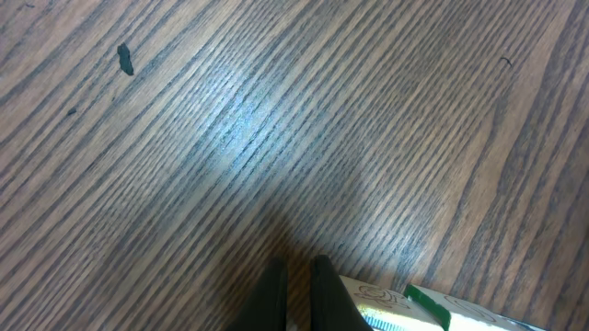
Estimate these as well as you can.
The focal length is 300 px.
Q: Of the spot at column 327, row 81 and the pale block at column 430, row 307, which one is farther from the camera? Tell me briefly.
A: the spot at column 327, row 81
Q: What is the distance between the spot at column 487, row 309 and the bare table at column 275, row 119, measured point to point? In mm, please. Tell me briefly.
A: About 112 mm, straight-line.
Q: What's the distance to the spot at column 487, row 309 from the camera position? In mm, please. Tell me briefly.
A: It's roughly 116 mm from the lens.
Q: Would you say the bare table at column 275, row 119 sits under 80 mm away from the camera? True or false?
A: false
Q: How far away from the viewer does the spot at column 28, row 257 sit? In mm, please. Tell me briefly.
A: Around 107 mm.
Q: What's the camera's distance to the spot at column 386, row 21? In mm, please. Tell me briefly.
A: It's 126 mm away.
